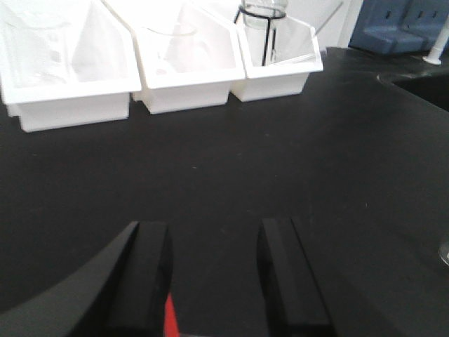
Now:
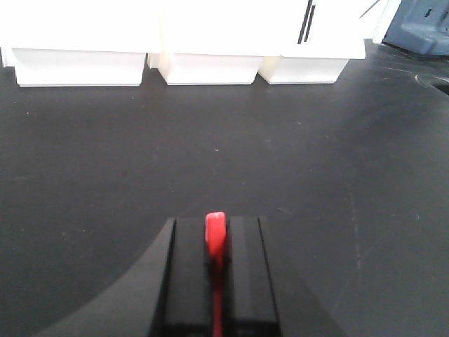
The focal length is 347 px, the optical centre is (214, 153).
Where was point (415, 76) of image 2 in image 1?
[377, 76]
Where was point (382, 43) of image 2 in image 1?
[349, 47]
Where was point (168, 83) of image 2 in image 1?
[152, 112]
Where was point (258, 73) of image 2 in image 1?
[231, 93]
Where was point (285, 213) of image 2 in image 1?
[252, 215]
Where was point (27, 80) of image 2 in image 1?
[31, 126]
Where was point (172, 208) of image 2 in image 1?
[159, 221]
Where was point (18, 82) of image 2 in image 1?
[24, 129]
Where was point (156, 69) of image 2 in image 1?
[141, 101]
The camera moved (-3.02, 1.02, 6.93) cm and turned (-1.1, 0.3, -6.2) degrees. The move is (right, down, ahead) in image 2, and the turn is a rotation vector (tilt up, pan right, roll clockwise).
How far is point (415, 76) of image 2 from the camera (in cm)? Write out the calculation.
Match in image 1: (377, 76)
Lens distortion: small
With the camera's turn undone = (377, 76) rotated by (1.1, -0.3, 6.2) degrees = (383, 87)
Shift in x = 383 - 415 = -32 px
Pixels from centre = 383 - 214 = 169 px
Depth = (focal length × move right - pixels from centre × move ahead) / shift = (347 × (-3.02) - 169 × 6.93) / (-32) = (-1047.94 - 1171.17) / (-32) = -2219.11 / (-32) = 69.3 cm
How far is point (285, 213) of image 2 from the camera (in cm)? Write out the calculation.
Match in image 1: (252, 215)
Lens distortion: small
With the camera's turn undone = (252, 215) rotated by (1.1, -0.3, 6.2) degrees = (244, 212)
Shift in x = 244 - 285 = -41 px
Pixels from centre = 244 - 214 = 30 px
Depth = (focal length × move right - pixels from centre × move ahead) / shift = (347 × (-3.02) - 30 × 6.93) / (-41) = (-1047.94 - 207.9) / (-41) = -1255.84 / (-41) = 30.6 cm
